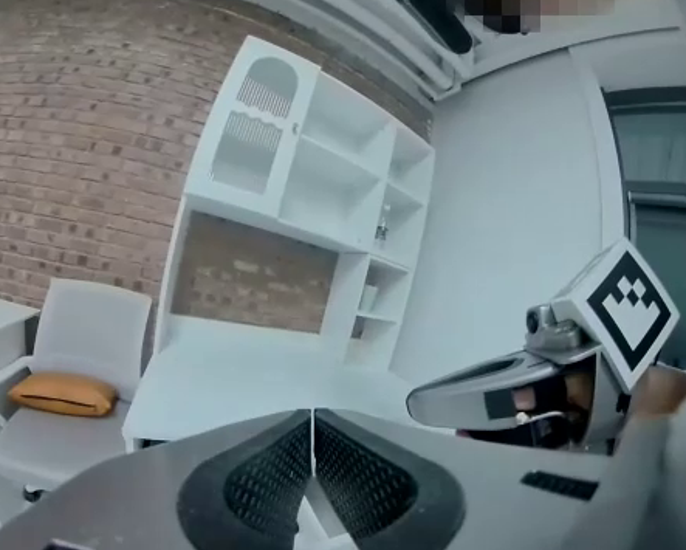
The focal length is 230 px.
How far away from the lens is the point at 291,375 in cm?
74.0

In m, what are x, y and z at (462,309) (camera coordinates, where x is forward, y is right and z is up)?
(1.233, 0.660, -0.177)

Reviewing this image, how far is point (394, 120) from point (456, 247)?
772mm

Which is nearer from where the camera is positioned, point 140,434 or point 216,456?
point 216,456

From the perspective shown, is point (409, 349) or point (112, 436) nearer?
point (112, 436)

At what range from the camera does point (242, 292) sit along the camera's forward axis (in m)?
0.991

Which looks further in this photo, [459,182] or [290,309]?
[459,182]

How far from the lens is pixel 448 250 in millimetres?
1384

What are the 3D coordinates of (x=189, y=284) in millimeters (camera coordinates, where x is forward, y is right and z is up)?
(859, -641, -29)

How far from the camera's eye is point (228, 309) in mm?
958

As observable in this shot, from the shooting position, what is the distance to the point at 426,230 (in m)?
1.537

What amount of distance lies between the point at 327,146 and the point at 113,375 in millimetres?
1203

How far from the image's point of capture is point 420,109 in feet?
5.193

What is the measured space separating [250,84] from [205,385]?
960 mm

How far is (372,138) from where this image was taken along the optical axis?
43.76 inches

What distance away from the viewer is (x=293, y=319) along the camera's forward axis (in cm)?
114.5

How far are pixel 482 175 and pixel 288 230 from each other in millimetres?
1196

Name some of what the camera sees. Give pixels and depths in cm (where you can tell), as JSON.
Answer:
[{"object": "orange cushion", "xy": [64, 395]}, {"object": "shelved hutch", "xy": [313, 168], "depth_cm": 99.1}]
